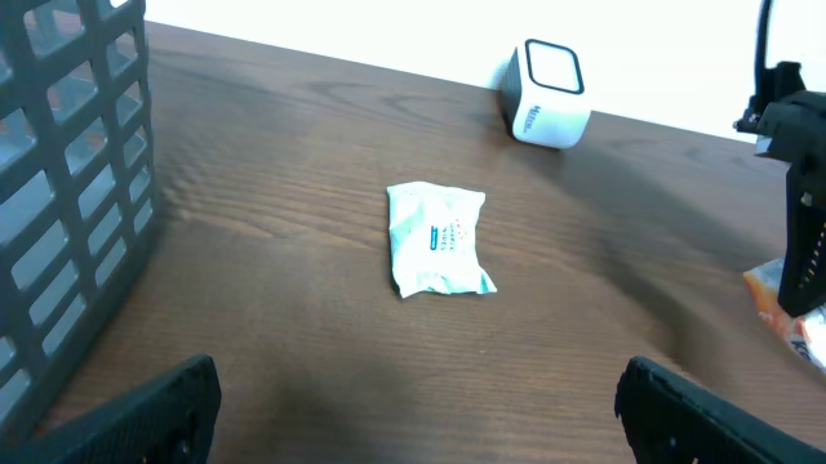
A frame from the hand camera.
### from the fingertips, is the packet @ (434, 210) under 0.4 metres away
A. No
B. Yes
B

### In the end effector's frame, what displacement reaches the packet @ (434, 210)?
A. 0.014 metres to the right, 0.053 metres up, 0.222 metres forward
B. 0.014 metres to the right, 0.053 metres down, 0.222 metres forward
B

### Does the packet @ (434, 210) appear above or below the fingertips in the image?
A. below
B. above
B

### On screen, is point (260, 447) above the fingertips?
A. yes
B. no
B

